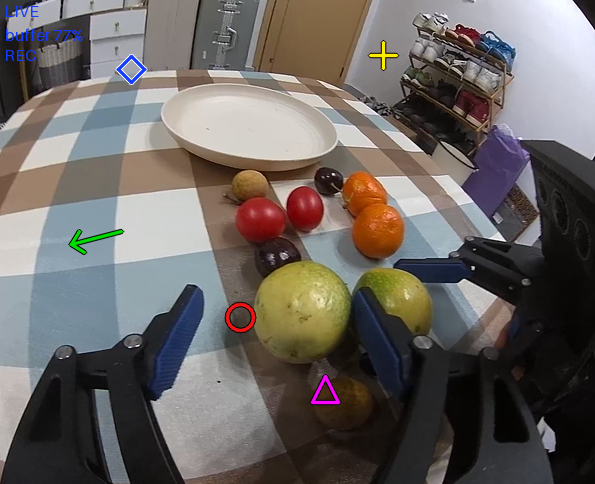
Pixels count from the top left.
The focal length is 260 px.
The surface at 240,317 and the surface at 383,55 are 285 cm apart.
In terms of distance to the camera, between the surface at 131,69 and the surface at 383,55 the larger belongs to the surface at 383,55.
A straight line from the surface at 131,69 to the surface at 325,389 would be 208 cm long.
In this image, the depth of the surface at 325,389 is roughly 14 cm.
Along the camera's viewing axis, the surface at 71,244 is 16 cm out.
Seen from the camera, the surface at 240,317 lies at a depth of 17 cm.
